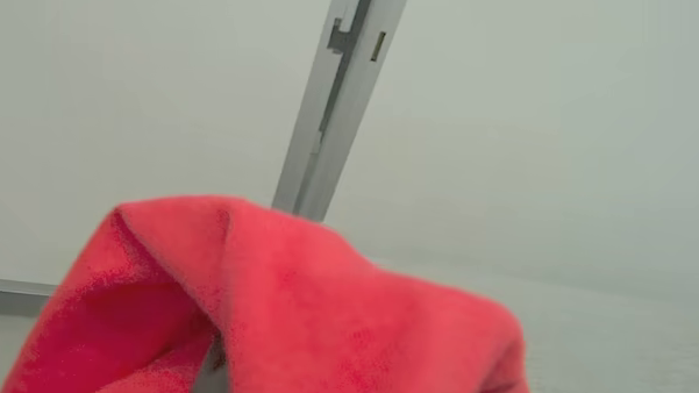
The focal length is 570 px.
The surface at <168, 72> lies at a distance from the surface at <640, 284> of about 79.8 centimeters.
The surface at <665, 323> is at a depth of 54.1 centimeters.
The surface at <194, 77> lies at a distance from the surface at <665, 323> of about 52.4 centimeters.
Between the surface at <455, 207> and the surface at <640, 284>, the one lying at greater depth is the surface at <640, 284>.
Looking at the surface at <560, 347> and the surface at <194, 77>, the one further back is the surface at <194, 77>.
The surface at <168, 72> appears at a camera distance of 62.0 centimeters.
